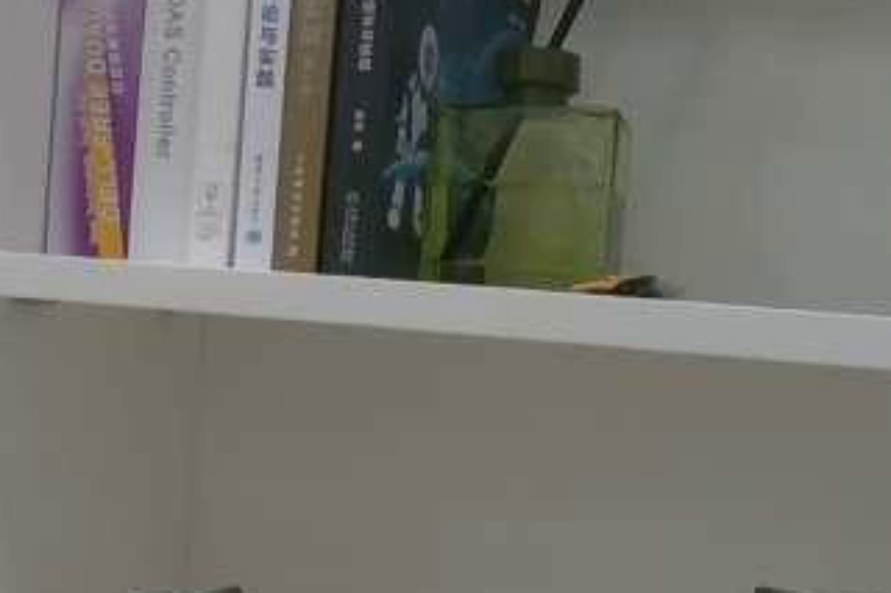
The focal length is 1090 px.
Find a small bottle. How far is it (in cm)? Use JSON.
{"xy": [530, 168], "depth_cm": 50.0}
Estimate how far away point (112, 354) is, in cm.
56.3
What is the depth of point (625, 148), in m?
0.497
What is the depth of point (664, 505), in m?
0.607
